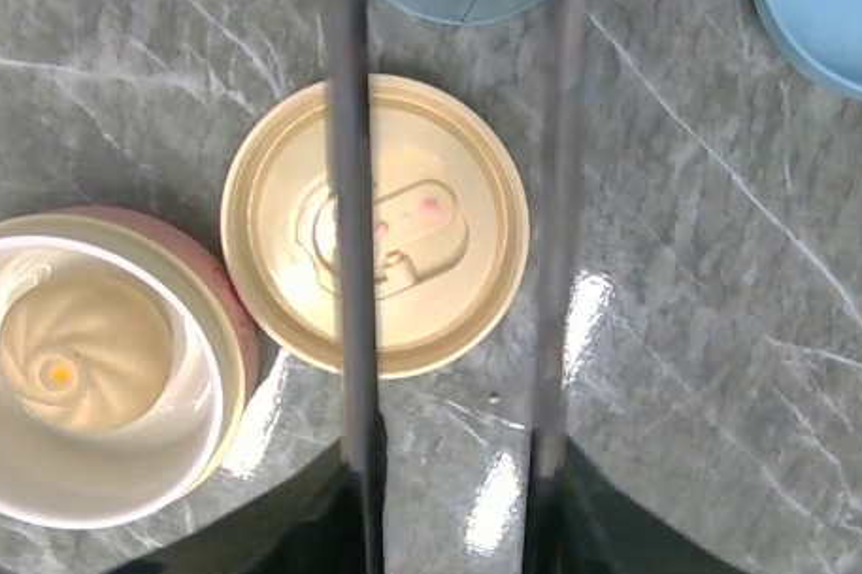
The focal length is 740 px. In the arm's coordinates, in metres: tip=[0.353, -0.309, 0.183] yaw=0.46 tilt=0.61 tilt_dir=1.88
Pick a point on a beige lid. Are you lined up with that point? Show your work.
Beige lid: at (383, 219)
Spot straight below the gripper: (441, 284)
Error right in the image ≈ -0.023 m
Error up in the image ≈ 0.026 m
Image right, in the arm's axes = (cos(yaw), sin(yaw)) = (cos(0.46), sin(0.46)) = (0.896, 0.444)
Image up, in the arm's axes = (-sin(yaw), cos(yaw)) = (-0.444, 0.896)
Move = error right × image right + error up × image up = -0.023 × (0.896, 0.444) + 0.026 × (-0.444, 0.896) = (-0.032, 0.013) m
Goal = tip + move = (0.353, -0.309) + (-0.032, 0.013) = (0.321, -0.296) m
Length of the move = √((-0.032)² + 0.013²) = 0.035 m
Lined up (within 0.02 m)? 0.035 ≥ 0.02, so no
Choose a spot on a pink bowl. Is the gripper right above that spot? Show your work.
Pink bowl: at (221, 299)
Spot straight below the gripper: (441, 284)
Error right in the image ≈ -0.081 m
Error up in the image ≈ 0.001 m
Image right, in the arm's axes = (cos(yaw), sin(yaw)) = (cos(0.46), sin(0.46)) = (0.896, 0.444)
Image up, in the arm's axes = (-sin(yaw), cos(yaw)) = (-0.444, 0.896)
Move = error right × image right + error up × image up = -0.081 × (0.896, 0.444) + 0.001 × (-0.444, 0.896) = (-0.073, -0.035) m
Goal = tip + move = (0.353, -0.309) + (-0.073, -0.035) = (0.280, -0.344) m
Length of the move = √((-0.073)² + (-0.035)²) = 0.081 m
Lined up (within 0.02 m)? 0.081 ≥ 0.02, so no
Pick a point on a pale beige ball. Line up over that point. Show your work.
Pale beige ball: at (70, 365)
Spot straight below the gripper: (441, 284)
Error right in the image ≈ -0.130 m
Error up in the image ≈ -0.018 m
Image right, in the arm's axes = (cos(yaw), sin(yaw)) = (cos(0.46), sin(0.46)) = (0.896, 0.444)
Image up, in the arm's axes = (-sin(yaw), cos(yaw)) = (-0.444, 0.896)
Move = error right × image right + error up × image up = -0.130 × (0.896, 0.444) + (-0.018) × (-0.444, 0.896) = (-0.108, -0.074) m
Goal = tip + move = (0.353, -0.309) + (-0.108, -0.074) = (0.245, -0.383) m
Length of the move = √((-0.108)² + (-0.074)²) = 0.131 m
Lined up to begin with (within 0.02 m)? 0.131 ≥ 0.02, so no
